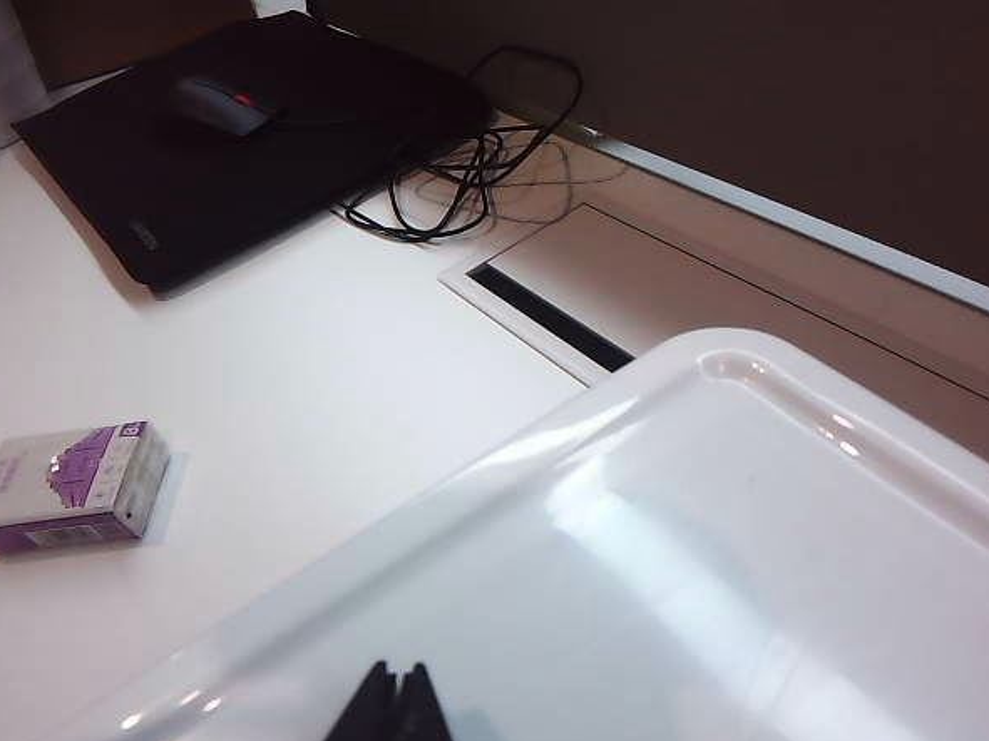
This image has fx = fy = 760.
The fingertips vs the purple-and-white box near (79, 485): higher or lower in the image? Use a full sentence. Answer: The fingertips are lower in the image.
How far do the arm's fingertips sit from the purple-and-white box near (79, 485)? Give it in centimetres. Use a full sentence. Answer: Measured at the fingertips, my distance to the purple-and-white box is 29.6 cm.
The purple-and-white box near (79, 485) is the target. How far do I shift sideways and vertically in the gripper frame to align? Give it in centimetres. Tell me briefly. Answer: Move 17.1 cm to the left and 12.9 cm down.
